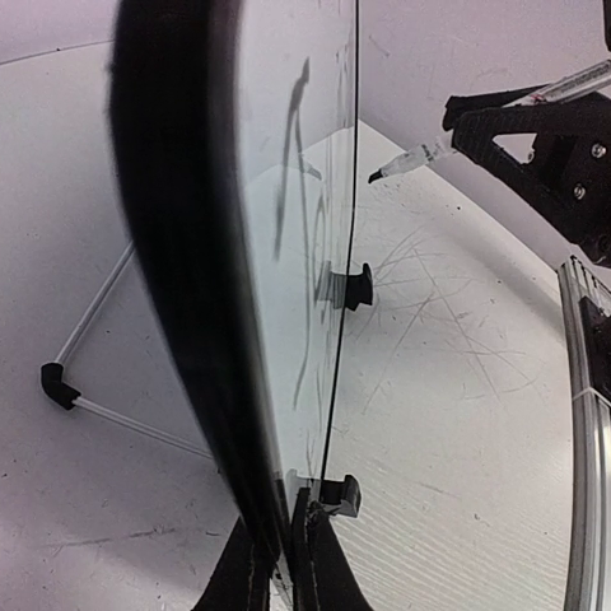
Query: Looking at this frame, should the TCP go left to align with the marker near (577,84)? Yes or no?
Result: no
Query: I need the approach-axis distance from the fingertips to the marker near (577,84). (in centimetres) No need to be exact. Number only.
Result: 11
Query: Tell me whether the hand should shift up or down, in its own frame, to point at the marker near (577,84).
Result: up
